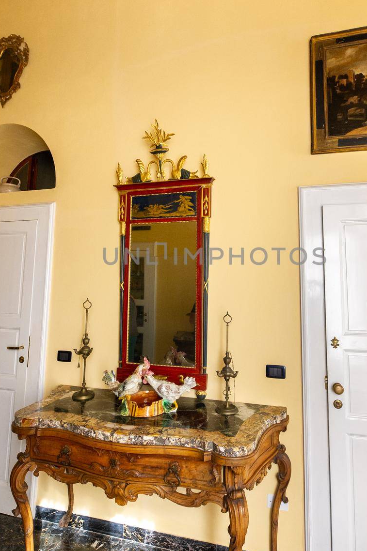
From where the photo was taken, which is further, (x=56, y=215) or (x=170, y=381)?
(x=56, y=215)

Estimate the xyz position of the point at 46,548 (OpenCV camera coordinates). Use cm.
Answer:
(-88, 177, 273)

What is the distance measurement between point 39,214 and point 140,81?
133 cm

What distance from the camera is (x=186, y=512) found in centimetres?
261

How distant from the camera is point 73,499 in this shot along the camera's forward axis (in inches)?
117

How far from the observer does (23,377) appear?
321 cm

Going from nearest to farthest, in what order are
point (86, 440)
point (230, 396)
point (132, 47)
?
point (86, 440) < point (230, 396) < point (132, 47)

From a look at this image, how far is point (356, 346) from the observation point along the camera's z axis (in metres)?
2.26

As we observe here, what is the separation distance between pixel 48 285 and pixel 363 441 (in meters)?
2.47

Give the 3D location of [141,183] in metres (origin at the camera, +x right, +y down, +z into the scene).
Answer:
(-0.30, -0.67, 2.86)

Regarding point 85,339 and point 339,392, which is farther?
point 85,339

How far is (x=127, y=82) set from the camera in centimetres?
303

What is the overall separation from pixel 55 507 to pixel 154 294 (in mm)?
1739

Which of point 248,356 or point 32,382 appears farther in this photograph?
point 32,382

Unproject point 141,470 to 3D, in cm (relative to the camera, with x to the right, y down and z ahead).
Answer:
(-21, 99, 207)

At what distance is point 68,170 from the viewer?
3205 mm

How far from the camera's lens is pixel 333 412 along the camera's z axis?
229 centimetres

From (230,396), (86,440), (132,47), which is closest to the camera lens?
(86,440)

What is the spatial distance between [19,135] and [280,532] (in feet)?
12.3

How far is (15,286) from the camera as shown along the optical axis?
3310mm

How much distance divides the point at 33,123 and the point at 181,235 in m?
1.77

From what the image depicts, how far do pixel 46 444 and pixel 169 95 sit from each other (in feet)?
8.02

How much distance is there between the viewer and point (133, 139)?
9.74 feet
